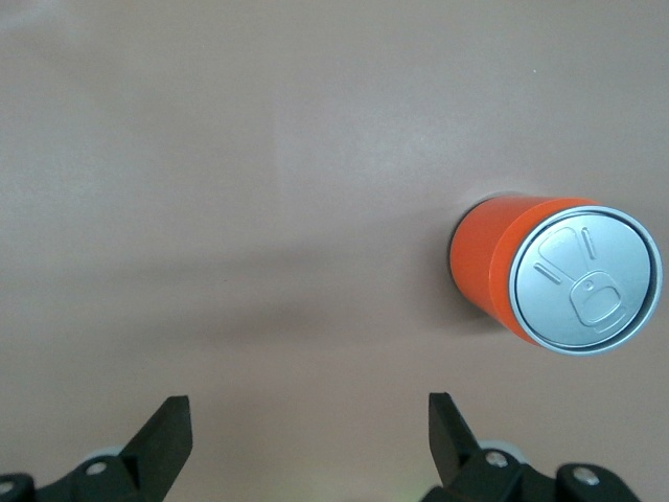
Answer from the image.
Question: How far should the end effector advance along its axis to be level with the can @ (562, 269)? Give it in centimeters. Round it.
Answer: The gripper's remaining advance to be level with the can @ (562, 269) is 27 centimeters.

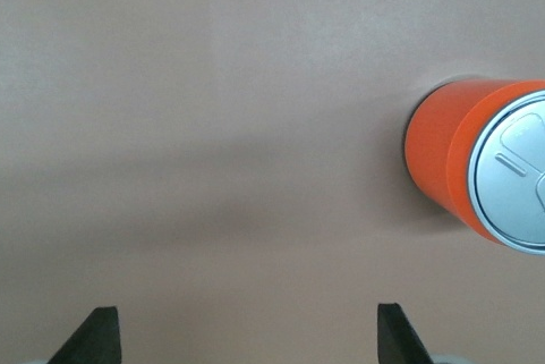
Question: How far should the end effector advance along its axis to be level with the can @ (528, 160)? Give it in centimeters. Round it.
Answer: The gripper's remaining advance to be level with the can @ (528, 160) is 26 centimeters.

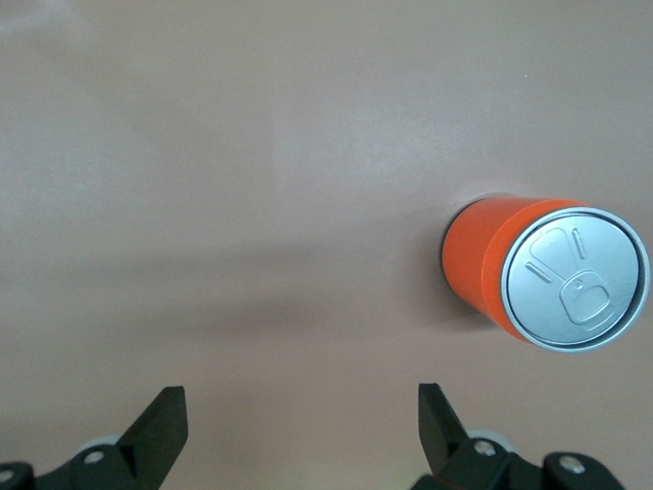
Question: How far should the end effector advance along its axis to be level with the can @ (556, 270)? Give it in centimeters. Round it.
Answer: The gripper's remaining advance to be level with the can @ (556, 270) is 27 centimeters.

